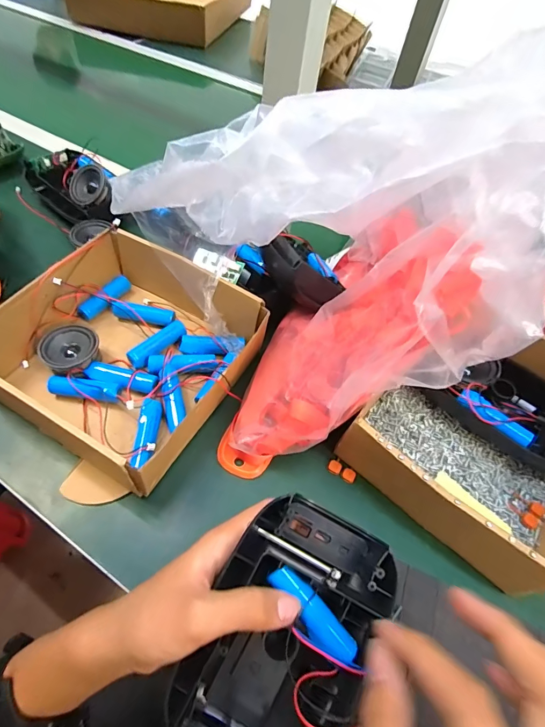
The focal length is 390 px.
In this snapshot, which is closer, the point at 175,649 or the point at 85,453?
the point at 175,649

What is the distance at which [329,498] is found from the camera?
1.121ft

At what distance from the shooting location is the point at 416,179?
0.192 meters

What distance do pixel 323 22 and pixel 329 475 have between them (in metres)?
0.400

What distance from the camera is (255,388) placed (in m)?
0.354

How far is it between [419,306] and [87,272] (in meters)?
0.343

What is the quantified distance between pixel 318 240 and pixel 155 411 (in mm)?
389

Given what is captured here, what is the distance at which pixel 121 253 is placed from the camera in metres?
0.440

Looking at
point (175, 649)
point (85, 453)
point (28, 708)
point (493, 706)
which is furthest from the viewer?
point (85, 453)

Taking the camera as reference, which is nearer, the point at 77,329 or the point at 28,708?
the point at 28,708

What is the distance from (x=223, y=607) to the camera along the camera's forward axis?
0.678 feet

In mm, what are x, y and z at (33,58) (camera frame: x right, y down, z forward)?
(-1173, -1479, 1865)

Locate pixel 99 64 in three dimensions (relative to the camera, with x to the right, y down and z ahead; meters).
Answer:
(-0.517, -0.877, 1.142)

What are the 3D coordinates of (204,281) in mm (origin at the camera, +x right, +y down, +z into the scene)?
(-69, -80, 383)

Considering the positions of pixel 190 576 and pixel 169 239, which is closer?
pixel 190 576

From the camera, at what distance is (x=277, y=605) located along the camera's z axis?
21.7cm

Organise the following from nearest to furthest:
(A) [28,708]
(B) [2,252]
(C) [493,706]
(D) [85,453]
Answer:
(C) [493,706] → (A) [28,708] → (D) [85,453] → (B) [2,252]

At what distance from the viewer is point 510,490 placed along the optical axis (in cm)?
35.8

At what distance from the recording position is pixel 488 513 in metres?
0.333

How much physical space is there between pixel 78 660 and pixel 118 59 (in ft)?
4.826

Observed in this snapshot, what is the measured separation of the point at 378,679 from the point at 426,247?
23.7cm

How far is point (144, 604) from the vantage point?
21.7 centimetres

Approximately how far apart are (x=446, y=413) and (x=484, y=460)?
53mm
